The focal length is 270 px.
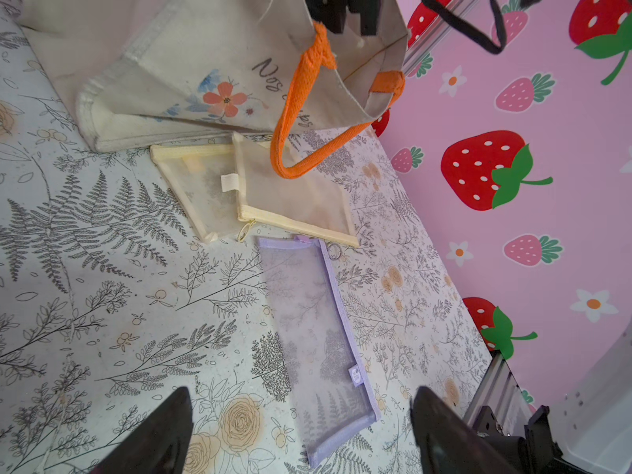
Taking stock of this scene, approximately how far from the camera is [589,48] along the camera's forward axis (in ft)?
1.711

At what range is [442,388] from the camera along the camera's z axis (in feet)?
1.408

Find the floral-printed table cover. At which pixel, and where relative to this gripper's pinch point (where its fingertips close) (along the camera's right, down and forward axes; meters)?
[59,286], offset (-0.188, -0.019, 0.096)

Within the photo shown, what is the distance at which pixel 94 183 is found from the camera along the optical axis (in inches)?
9.30

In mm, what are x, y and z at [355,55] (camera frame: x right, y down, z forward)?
(52, -224, 359)

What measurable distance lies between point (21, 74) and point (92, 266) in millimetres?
186

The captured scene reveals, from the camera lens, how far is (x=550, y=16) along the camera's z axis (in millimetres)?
556

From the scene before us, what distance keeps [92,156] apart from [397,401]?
17.31 inches

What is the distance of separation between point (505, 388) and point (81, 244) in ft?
2.438

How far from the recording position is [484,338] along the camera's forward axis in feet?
2.145

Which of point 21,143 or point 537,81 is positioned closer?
point 21,143

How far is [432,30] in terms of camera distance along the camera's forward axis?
0.681 metres

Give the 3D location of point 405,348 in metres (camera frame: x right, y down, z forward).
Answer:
(0.139, 0.164, 0.415)

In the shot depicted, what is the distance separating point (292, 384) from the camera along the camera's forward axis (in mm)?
271

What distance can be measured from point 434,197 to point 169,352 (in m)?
0.688

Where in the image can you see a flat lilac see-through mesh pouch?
(313, 328)

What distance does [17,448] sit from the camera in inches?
5.71

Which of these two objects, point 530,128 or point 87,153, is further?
point 530,128

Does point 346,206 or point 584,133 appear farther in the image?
point 584,133
